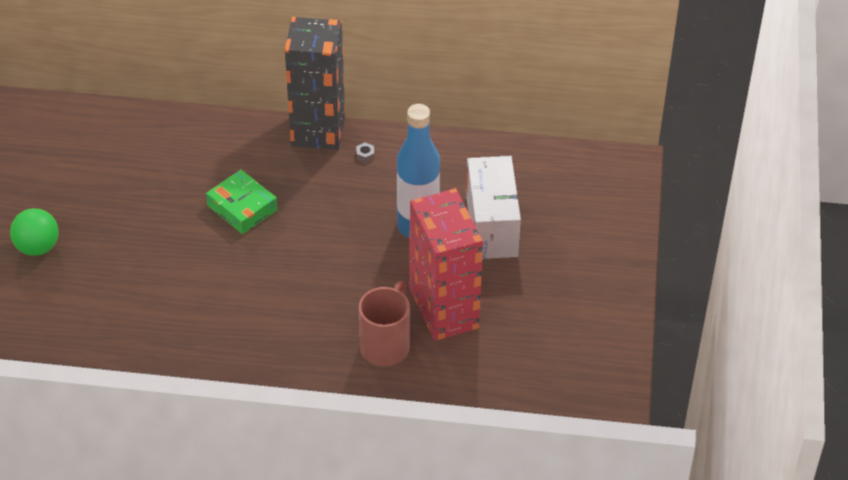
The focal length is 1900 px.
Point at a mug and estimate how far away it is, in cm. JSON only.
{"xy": [385, 325], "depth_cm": 252.4}
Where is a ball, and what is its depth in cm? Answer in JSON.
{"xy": [34, 232], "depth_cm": 266.6}
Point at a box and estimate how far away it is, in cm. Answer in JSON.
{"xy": [315, 82], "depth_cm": 274.9}
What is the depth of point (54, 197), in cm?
278.7
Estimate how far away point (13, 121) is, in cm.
288.8
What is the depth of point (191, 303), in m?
2.658
